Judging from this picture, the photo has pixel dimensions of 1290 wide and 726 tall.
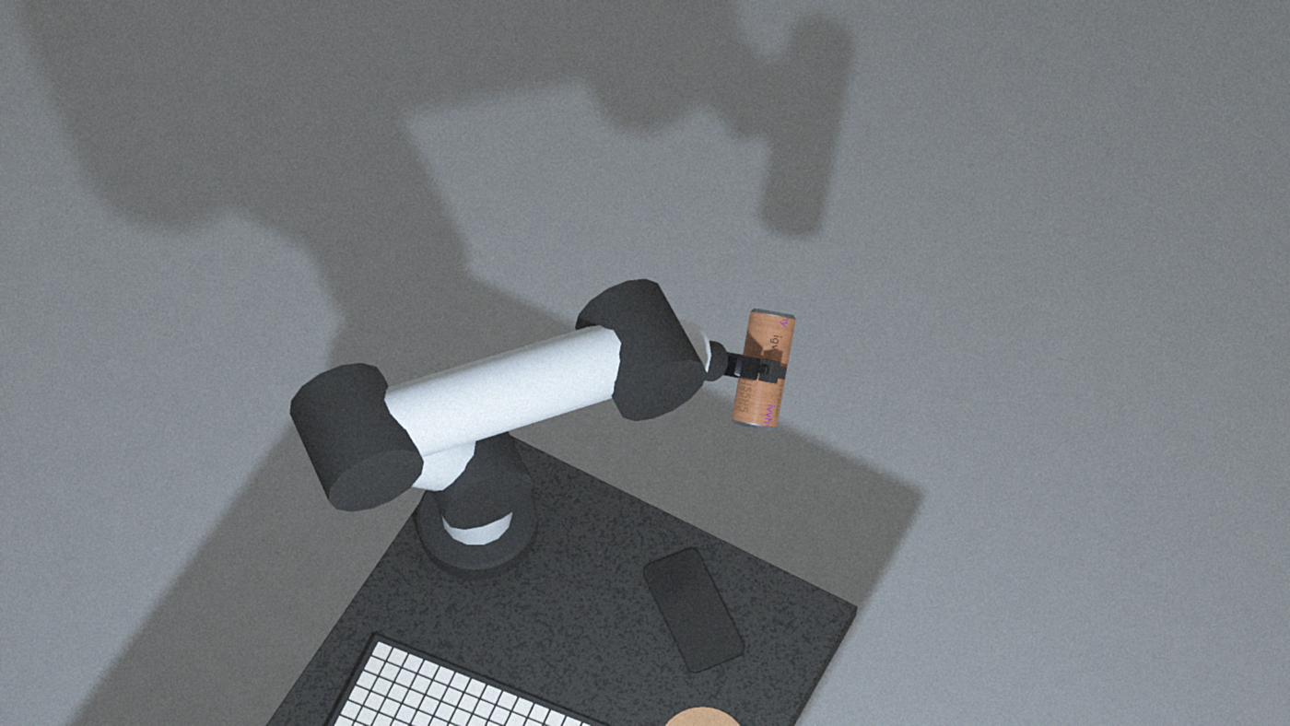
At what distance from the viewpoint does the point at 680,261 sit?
3.608 meters

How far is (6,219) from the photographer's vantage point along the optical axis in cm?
365.5

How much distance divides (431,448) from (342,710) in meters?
0.343

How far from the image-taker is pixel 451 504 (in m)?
2.470

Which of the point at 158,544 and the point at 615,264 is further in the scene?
the point at 615,264

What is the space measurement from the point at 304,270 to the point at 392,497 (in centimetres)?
126.1

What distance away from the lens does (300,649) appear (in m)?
3.270

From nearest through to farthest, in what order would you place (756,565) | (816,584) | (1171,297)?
1. (756,565)
2. (816,584)
3. (1171,297)

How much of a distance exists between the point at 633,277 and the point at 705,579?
41.13 inches

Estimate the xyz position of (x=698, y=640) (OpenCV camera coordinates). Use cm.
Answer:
(6.0, 30.8, 258.1)

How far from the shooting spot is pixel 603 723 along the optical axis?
99.47 inches

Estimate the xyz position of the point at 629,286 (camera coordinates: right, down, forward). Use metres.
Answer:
(-0.016, -0.082, 2.480)

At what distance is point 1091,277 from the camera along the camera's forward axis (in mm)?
3587

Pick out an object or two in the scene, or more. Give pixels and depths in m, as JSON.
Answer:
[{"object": "phone", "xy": [693, 611], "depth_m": 2.600}]

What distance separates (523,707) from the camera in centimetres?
253.2

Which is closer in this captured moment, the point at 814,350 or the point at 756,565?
the point at 756,565

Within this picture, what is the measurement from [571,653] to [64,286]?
1.366 m

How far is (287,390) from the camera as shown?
3.491 metres
